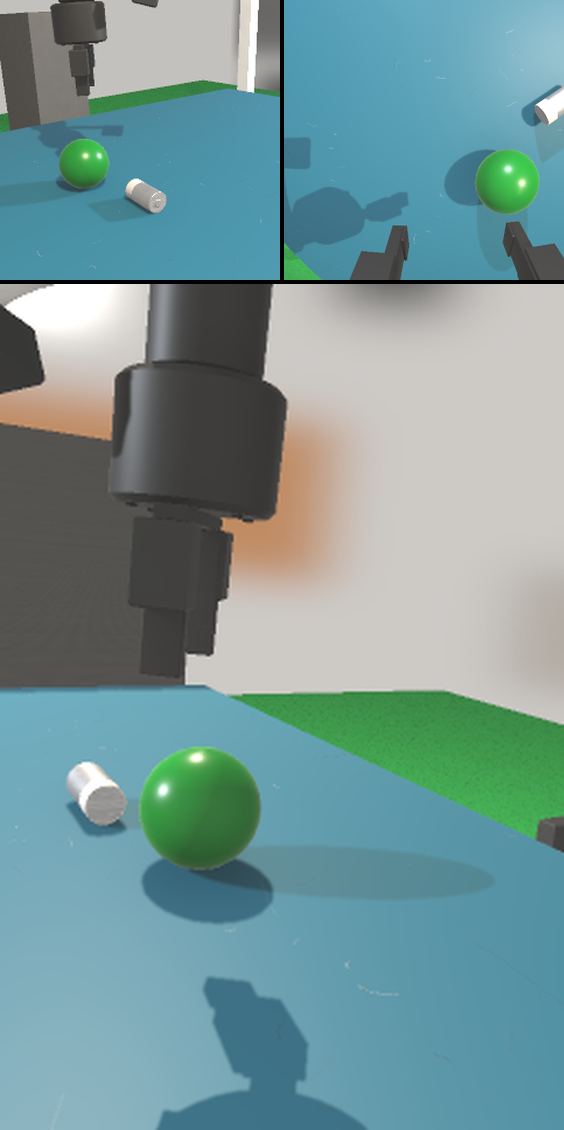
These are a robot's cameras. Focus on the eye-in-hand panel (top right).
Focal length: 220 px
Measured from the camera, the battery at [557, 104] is 0.19 m away.
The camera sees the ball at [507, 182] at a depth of 0.18 m.
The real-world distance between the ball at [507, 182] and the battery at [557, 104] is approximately 0.10 m.
